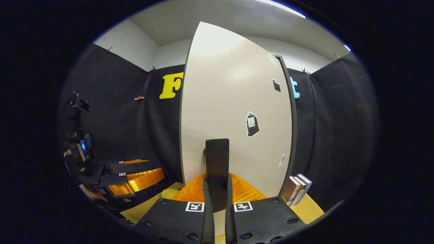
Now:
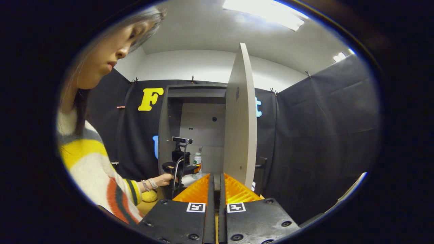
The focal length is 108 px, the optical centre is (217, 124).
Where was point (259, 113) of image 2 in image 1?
[297, 94]
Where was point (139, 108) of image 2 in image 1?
[160, 96]
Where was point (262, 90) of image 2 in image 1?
[295, 71]
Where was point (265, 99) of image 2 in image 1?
[300, 79]
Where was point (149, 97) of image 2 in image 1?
[171, 83]
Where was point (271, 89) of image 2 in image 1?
[303, 70]
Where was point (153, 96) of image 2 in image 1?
[175, 81]
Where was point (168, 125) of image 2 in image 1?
hidden
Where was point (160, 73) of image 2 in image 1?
[179, 59]
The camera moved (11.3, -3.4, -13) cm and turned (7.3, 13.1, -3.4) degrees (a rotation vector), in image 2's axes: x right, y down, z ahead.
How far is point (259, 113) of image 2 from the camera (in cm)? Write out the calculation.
Match in image 1: (297, 94)
Lens distortion: too large to triangulate
Depth ≈ 108.2 cm
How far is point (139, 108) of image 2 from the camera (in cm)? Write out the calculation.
Match in image 1: (160, 96)
Lens distortion: too large to triangulate
Depth ≈ 90.7 cm
